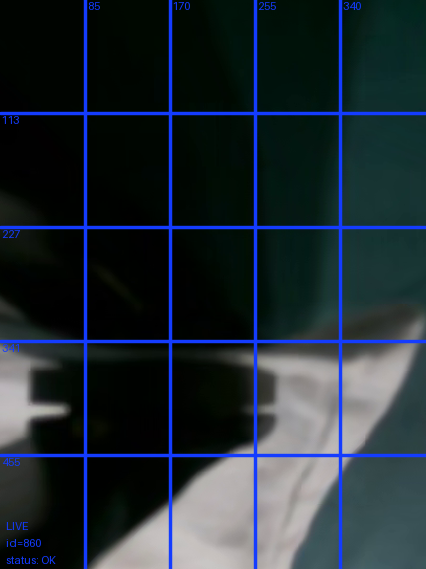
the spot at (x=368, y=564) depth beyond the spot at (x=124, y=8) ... 86 millimetres
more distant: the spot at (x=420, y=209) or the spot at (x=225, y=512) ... the spot at (x=225, y=512)
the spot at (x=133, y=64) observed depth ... 120 millimetres
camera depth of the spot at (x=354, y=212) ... 135 millimetres
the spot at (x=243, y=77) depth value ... 122 millimetres
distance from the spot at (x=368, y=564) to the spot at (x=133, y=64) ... 183 millimetres
